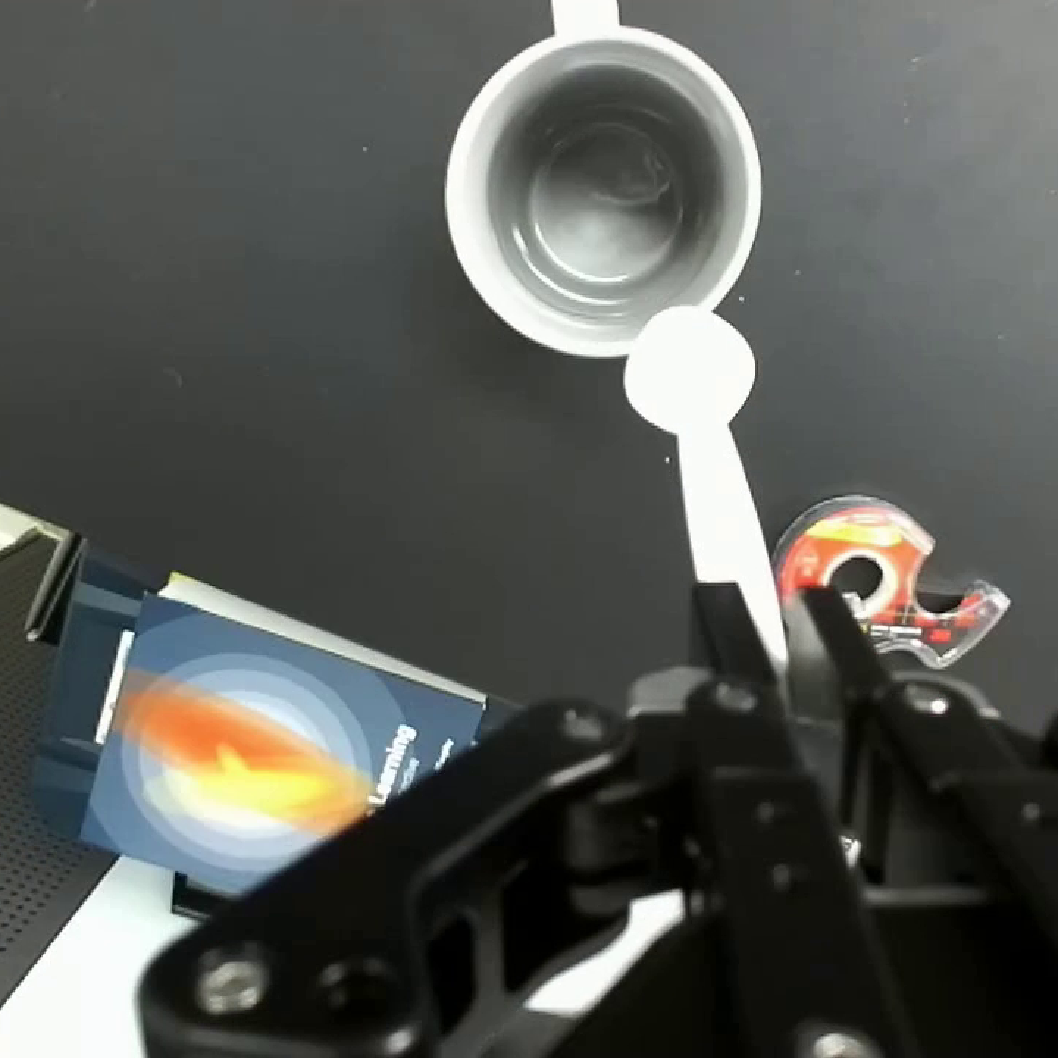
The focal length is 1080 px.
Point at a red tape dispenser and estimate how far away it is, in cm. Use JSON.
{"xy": [851, 548], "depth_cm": 43.5}
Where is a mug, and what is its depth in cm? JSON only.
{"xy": [604, 188], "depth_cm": 40.7}
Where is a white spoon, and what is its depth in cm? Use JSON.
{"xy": [688, 362], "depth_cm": 28.1}
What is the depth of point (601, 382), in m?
0.437
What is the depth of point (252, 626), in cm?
71.5
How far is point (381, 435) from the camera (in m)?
0.446
